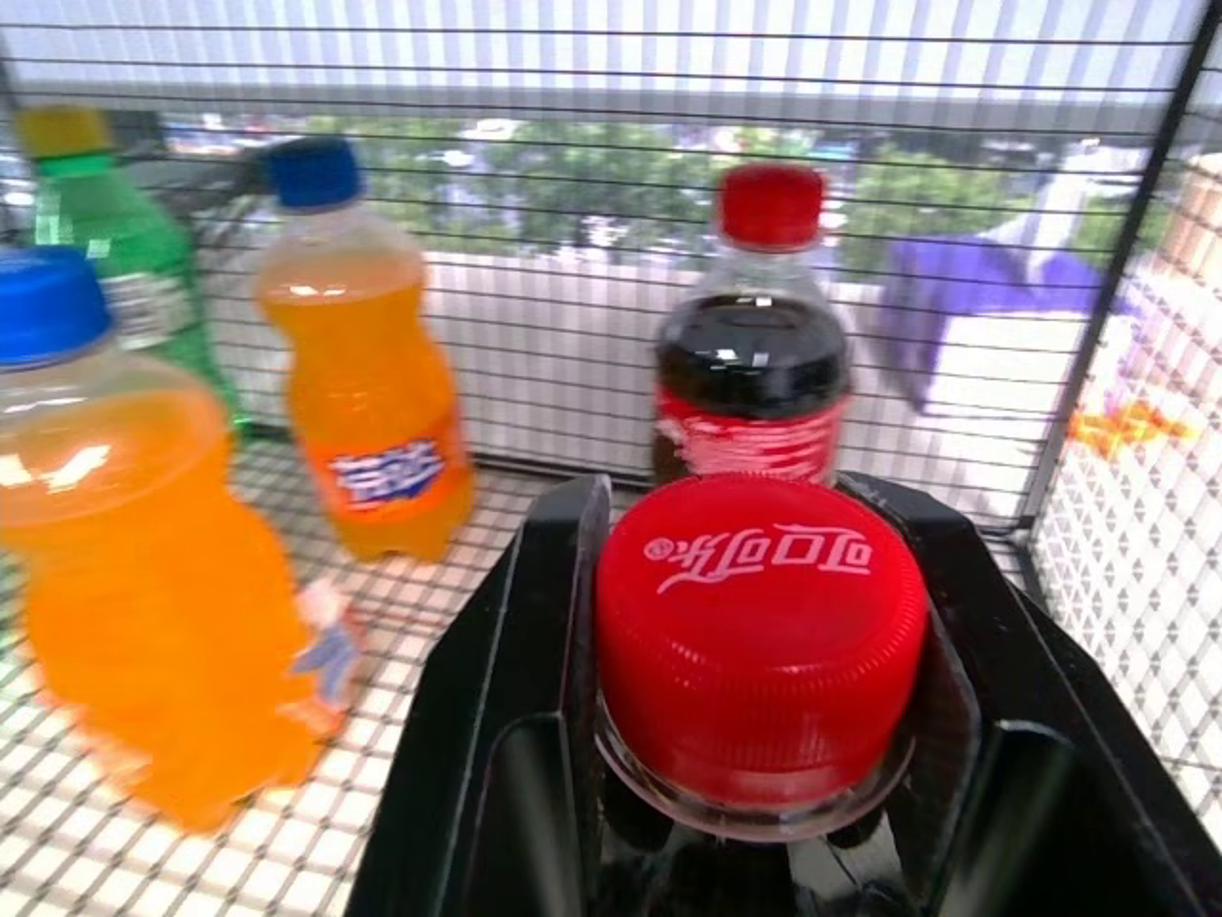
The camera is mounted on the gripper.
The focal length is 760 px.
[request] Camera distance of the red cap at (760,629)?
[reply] Approximately 6.4 centimetres
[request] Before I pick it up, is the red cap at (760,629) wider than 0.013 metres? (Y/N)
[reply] Y
